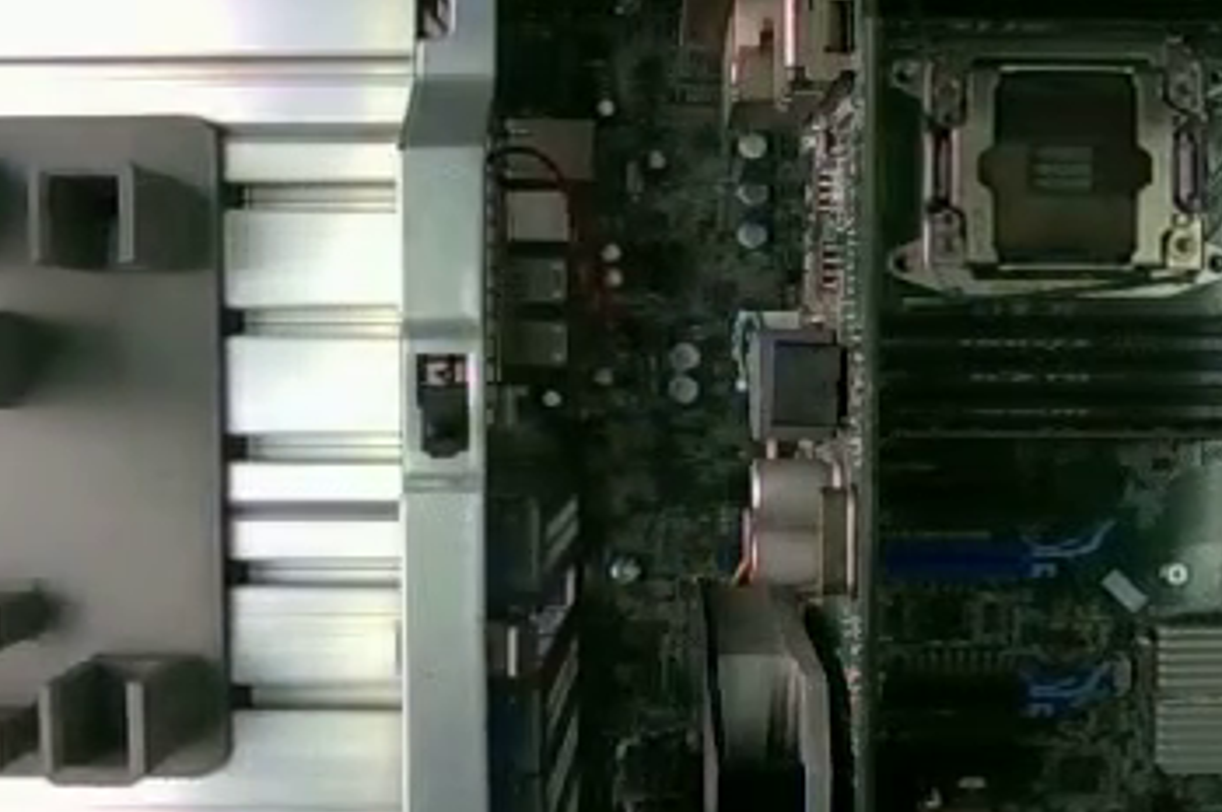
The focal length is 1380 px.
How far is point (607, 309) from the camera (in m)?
0.41
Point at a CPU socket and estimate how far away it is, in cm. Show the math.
Pixel: (1066, 145)
Edges: (924, 163), (1204, 169)
Size in the image = sqrt((1204 - 924)**2 + (169 - 163)**2) = 280 px
True size ~ 8.3 cm
Depth = focal length * true size / size in the image = 1380 * 8.3 / 280 = 40.9 cm
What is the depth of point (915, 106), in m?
0.41
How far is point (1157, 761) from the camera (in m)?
0.41
